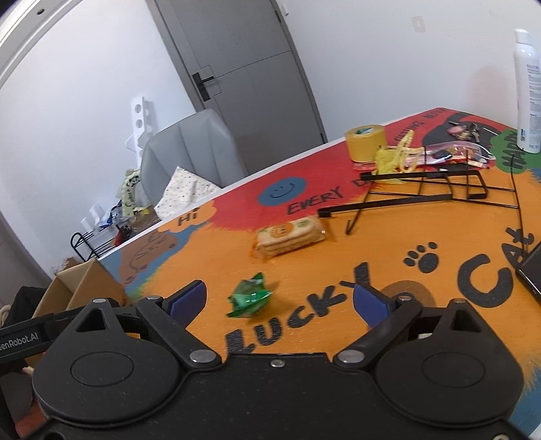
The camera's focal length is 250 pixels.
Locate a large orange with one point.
No large orange visible.

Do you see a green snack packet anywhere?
Yes.

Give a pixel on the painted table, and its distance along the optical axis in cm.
column 236, row 237, 40.4 centimetres

